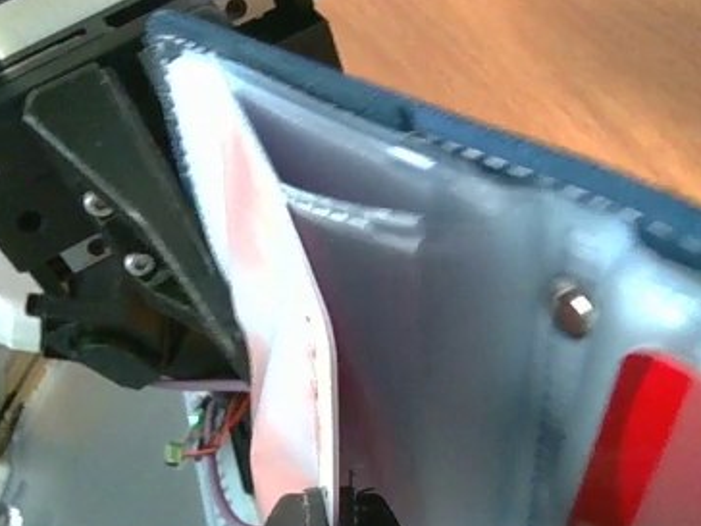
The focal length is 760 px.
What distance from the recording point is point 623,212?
6.6 cm

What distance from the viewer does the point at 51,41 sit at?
0.179 meters

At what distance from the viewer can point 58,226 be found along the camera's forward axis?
0.639 feet

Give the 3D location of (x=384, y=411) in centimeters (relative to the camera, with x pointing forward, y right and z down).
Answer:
(10.2, 0.4, 2.0)

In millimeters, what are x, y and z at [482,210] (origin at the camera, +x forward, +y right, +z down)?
(77, 13, -5)

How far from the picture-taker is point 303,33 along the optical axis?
19.9 cm

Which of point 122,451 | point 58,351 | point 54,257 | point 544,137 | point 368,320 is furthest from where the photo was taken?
point 122,451

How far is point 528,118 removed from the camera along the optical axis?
387 millimetres

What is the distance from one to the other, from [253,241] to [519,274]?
1.79 inches

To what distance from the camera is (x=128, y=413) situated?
2.152 ft

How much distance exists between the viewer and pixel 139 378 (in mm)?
448

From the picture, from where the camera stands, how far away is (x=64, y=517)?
692mm

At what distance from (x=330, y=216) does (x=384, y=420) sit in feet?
0.097

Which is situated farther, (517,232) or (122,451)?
(122,451)

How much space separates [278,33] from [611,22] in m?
0.225

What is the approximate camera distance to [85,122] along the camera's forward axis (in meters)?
0.157

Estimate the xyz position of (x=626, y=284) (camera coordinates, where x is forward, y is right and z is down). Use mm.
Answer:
(67, 24, 2)

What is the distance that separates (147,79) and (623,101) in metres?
0.243

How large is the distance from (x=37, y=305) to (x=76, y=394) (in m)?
0.402

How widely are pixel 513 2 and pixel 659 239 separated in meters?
0.394

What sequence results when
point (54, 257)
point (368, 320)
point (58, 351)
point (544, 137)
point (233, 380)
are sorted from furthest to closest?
point (233, 380)
point (58, 351)
point (544, 137)
point (54, 257)
point (368, 320)

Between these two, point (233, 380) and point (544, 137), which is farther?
point (233, 380)

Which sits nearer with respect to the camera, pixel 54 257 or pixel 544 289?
pixel 544 289
